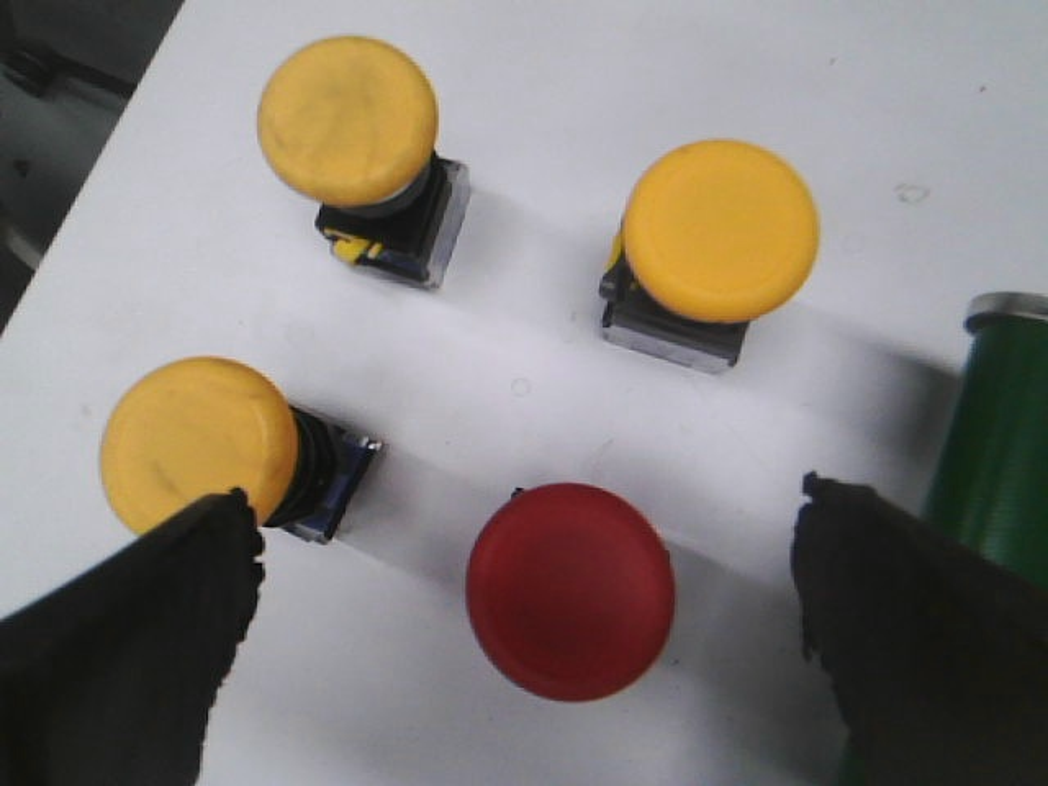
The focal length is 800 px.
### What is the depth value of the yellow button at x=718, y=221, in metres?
0.159 m

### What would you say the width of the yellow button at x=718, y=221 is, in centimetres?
3.8 cm

